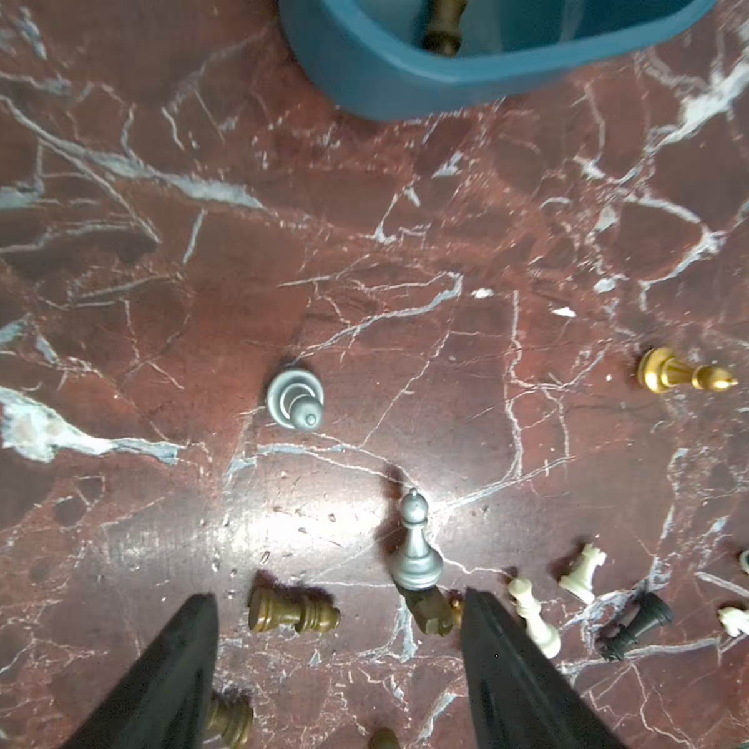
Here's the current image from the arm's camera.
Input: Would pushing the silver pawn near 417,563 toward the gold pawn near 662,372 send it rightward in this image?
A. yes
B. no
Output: A.
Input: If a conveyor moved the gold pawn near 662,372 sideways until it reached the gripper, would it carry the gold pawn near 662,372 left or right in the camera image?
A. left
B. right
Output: A.
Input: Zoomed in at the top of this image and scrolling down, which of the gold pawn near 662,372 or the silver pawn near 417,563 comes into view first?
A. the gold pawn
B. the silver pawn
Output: A.
